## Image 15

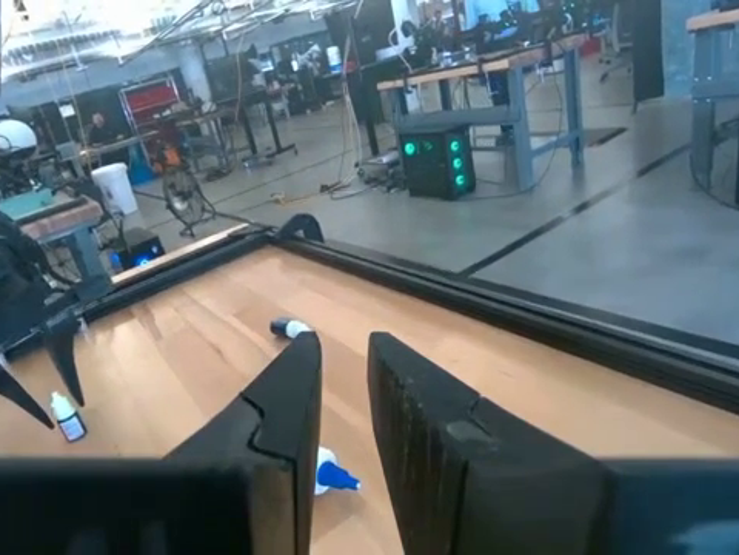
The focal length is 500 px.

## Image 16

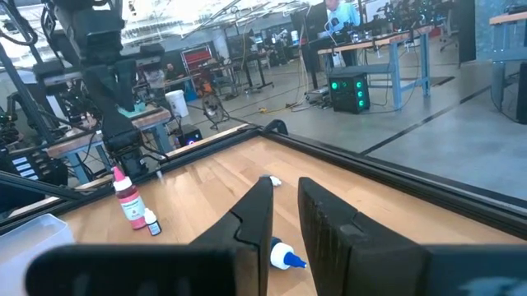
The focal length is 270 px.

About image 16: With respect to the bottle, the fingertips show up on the right side of the frame.
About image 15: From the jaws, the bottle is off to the left as seen in the photo.
